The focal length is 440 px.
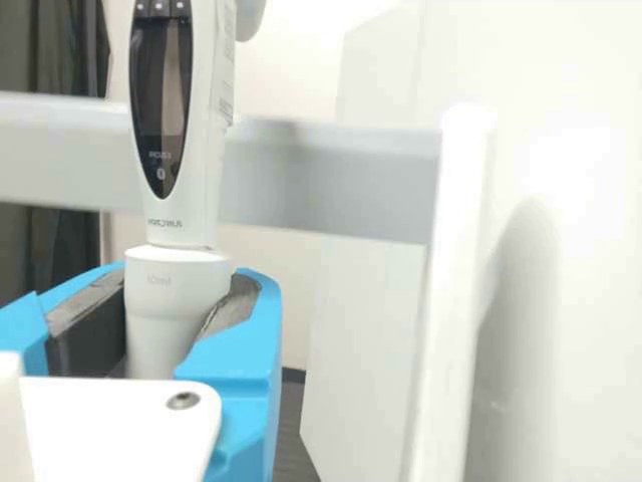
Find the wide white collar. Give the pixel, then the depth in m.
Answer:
(176, 272), 0.102 m

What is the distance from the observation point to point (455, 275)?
0.182m

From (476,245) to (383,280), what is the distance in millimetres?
160

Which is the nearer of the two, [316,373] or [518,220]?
[518,220]

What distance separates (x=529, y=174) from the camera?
0.704ft

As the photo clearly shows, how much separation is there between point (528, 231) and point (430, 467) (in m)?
0.117

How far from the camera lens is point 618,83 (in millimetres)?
174

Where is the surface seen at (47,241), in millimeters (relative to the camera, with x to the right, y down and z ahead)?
(-728, 2, 1161)

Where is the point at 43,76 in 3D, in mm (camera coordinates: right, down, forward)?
(-655, -382, 1029)

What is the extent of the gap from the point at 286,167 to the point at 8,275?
1.255 m

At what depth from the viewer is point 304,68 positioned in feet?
3.266

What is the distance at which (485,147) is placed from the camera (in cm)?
18.3

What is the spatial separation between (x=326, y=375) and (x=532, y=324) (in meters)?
0.272

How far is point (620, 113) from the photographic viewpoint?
173 mm

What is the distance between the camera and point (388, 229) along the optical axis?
0.630 ft

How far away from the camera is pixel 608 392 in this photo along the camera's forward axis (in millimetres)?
176

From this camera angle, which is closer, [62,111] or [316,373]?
[62,111]

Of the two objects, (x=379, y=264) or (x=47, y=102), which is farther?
(x=379, y=264)
